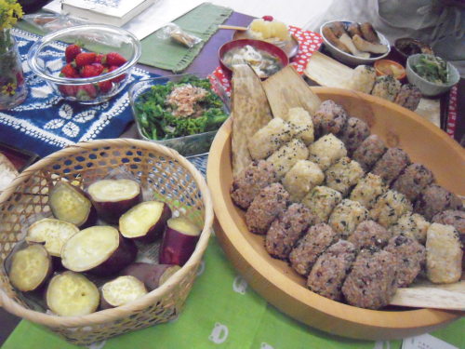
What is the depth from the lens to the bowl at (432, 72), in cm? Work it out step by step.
Edges: (406, 76), (460, 76)
Physical size across the view ≈ 10.4 cm
Size in pixels = 460 − 406 = 54 px
Focal length ≈ 380 px
Depth = focal length × physical size ÷ size in pixels = 380 × 10.4 ÷ 54 = 73.2 cm
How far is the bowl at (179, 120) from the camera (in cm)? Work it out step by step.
Edges: (132, 112), (228, 112)
Physical size across the view ≈ 15.8 cm
Size in pixels = 228 − 132 = 96 px
Depth = focal length × physical size ÷ size in pixels = 380 × 15.8 ÷ 96 = 62.5 cm
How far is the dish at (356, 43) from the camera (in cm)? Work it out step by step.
Edges: (322, 41), (390, 47)
Physical size across the view ≈ 14.3 cm
Size in pixels = √((390 − 322)² + (47 − 41)²) = 68 px
Depth = focal length × physical size ÷ size in pixels = 380 × 14.3 ÷ 68 = 79.9 cm
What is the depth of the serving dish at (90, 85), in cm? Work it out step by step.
Edges: (28, 56), (139, 56)
Physical size across the view ≈ 19.7 cm
Size in pixels = 139 − 28 = 111 px
Depth = focal length × physical size ÷ size in pixels = 380 × 19.7 ÷ 111 = 67.4 cm
